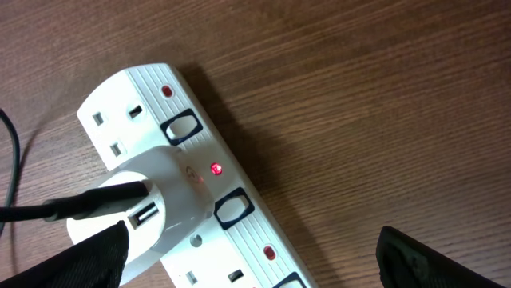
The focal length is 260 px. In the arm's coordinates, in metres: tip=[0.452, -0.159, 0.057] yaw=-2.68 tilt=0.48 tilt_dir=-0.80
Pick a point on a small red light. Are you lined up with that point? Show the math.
Small red light: at (215, 166)
Where the gripper would land: (268, 205)
Error right in the picture ≈ -0.029 m
Error up in the picture ≈ 0.022 m
Picture right, in the arm's axes = (cos(yaw), sin(yaw)) = (cos(-2.68), sin(-2.68)) = (-0.895, -0.445)
Picture up, in the arm's axes = (-sin(yaw), cos(yaw)) = (0.445, -0.895)
Move = error right × picture right + error up × picture up = -0.029 × (-0.895, -0.445) + 0.022 × (0.445, -0.895) = (0.036, -0.007) m
Goal = tip + move = (0.452, -0.159) + (0.036, -0.007) = (0.488, -0.166) m
Length of the move = √(0.036² + (-0.007)²) = 0.037 m
Lined up (within 0.02 m)? 0.037 ≥ 0.02, so no
